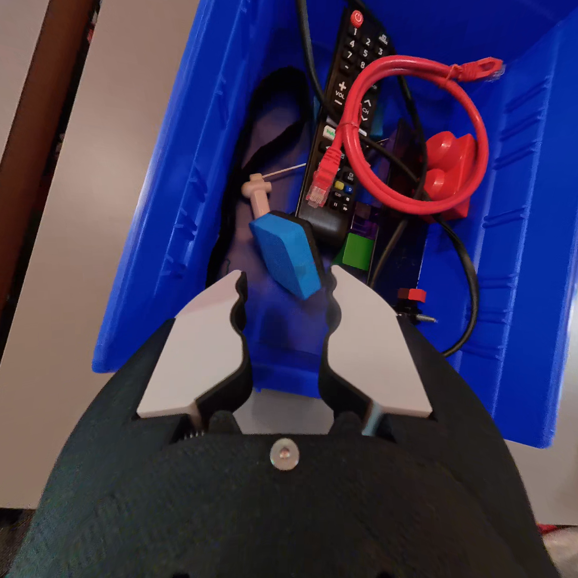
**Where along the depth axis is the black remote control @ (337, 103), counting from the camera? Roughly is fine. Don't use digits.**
seventeen centimetres

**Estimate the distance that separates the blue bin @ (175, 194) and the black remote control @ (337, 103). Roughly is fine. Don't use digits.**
fourteen centimetres

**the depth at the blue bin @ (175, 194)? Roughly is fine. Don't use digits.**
eleven centimetres

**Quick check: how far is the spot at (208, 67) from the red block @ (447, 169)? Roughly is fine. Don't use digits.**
eighteen centimetres

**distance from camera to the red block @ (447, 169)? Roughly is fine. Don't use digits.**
nineteen centimetres

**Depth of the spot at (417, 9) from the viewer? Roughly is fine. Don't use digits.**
eighteen centimetres

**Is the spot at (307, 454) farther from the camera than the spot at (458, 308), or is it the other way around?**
the spot at (458, 308)

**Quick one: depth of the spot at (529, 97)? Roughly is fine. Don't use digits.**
seventeen centimetres

